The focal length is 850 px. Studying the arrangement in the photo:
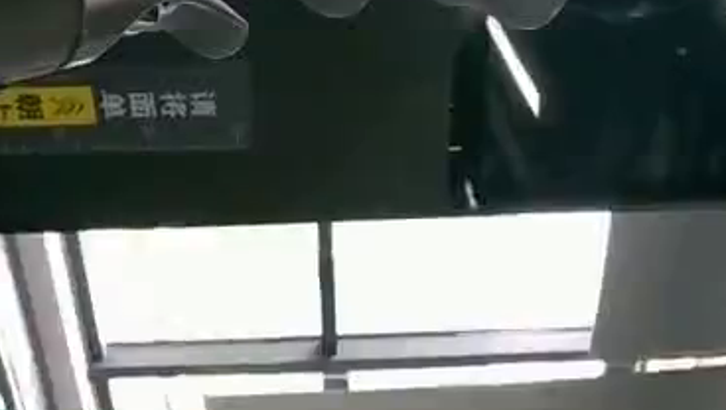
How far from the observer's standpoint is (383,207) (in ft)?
1.570

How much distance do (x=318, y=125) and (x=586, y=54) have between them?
0.149 m

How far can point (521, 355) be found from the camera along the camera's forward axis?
3.008 meters

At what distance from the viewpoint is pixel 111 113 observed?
45.2cm

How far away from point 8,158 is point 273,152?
0.480 feet

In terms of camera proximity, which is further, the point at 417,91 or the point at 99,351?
the point at 99,351

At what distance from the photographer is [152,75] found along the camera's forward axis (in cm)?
44.5

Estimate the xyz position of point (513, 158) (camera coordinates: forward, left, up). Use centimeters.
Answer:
(47.5, -8.4, 2.6)

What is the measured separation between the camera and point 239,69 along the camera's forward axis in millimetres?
446

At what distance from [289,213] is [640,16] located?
8.59 inches

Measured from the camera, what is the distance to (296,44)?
44.2cm

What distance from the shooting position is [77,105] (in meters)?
0.449

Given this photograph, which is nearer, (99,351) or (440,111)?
(440,111)

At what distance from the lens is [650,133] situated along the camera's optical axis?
1.566ft

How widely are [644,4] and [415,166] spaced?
148mm

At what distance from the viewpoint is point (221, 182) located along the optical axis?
0.470 metres

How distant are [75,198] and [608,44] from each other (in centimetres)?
30.5

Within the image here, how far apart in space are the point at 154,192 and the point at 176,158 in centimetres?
2.4

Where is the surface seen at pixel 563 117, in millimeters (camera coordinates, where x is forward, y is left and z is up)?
(469, -110, 48)

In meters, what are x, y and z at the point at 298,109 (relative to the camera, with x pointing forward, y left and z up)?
(0.455, 0.035, 0.051)
